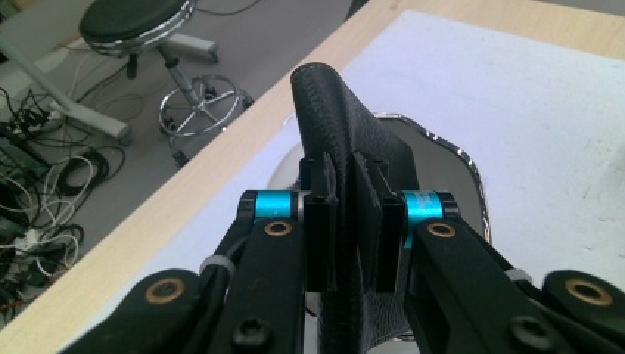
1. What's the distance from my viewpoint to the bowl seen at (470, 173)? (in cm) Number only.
17.7
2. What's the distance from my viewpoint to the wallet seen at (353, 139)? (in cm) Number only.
11.5
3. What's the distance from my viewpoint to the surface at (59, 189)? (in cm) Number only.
120.9
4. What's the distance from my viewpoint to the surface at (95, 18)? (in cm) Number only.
86.3
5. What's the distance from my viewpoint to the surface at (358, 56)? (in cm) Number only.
39.7
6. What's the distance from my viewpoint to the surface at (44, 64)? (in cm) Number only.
178.4
